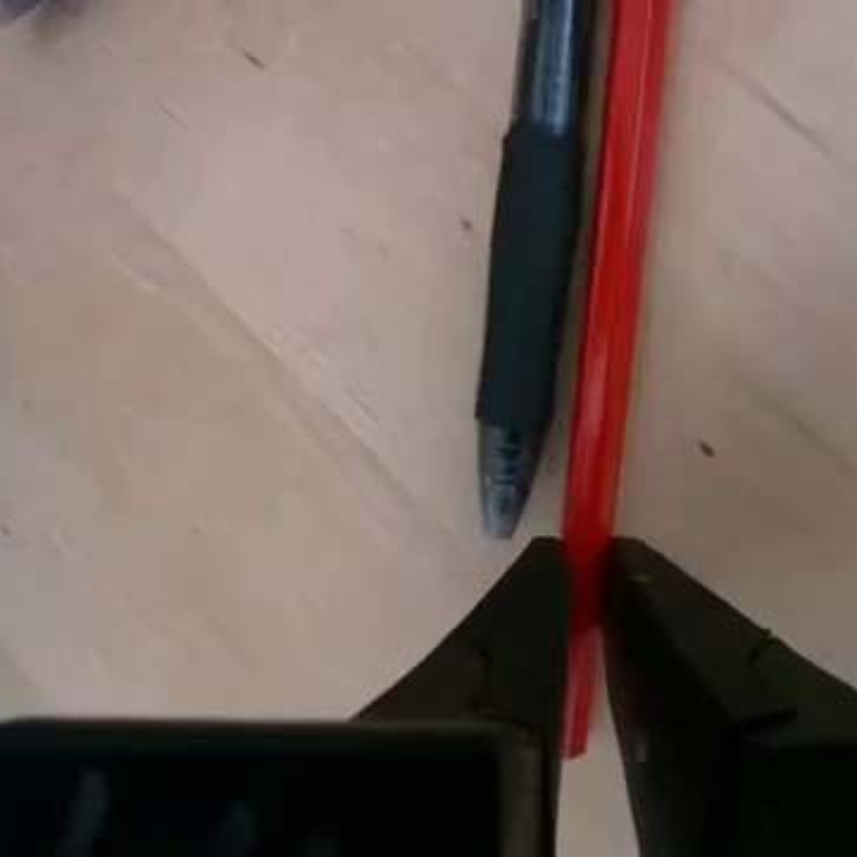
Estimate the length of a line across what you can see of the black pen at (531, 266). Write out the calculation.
Real span: about 1.0 cm
Opposite edges: (488, 261), (573, 272)
Span in pixels = sqrt((573 - 488)^2 + (272 - 261)^2) = 86 px
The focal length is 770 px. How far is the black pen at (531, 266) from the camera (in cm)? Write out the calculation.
Distance from the camera = focal length * real span / span in pixels = 770 * 1.0 / 86 = 9.0 cm
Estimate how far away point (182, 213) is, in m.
0.109
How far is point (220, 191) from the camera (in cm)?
10.7
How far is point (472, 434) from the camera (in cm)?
9.9
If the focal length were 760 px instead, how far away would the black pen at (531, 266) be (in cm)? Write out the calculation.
Distance from the camera = focal length * real span / span in pixels = 760 * 1.0 / 86 = 8.8 cm
